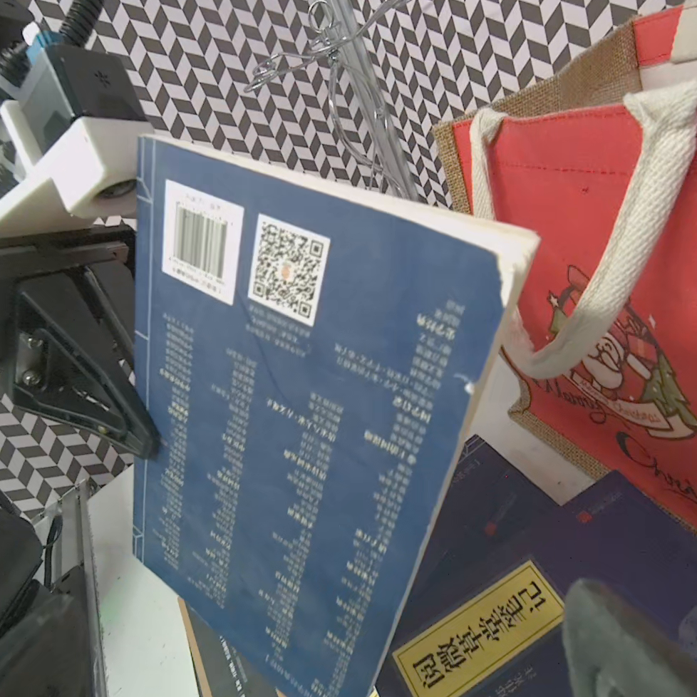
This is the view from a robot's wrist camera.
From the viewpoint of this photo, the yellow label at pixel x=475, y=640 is 24.5 centimeters away.
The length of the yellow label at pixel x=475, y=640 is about 8.9 centimeters.
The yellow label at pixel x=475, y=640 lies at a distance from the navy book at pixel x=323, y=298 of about 20.8 centimeters.
